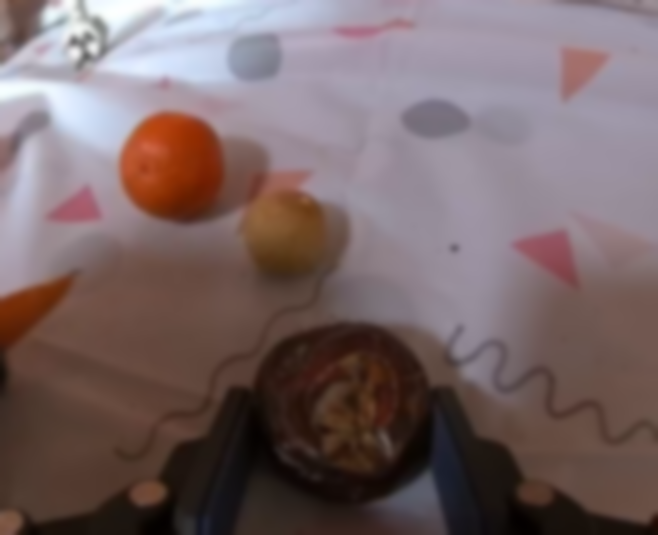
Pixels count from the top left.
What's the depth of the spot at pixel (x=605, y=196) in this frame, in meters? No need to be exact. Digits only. 0.17
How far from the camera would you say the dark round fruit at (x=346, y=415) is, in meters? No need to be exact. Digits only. 0.10
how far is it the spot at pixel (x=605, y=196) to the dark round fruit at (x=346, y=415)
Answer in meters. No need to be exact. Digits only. 0.14
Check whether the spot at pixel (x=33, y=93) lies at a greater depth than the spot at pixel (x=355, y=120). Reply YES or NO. YES.
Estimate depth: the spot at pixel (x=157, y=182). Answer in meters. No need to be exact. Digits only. 0.16
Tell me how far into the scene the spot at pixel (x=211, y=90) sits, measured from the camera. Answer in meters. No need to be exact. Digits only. 0.23
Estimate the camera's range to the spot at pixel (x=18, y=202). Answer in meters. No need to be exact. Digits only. 0.19
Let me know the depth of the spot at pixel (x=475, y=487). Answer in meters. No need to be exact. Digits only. 0.08
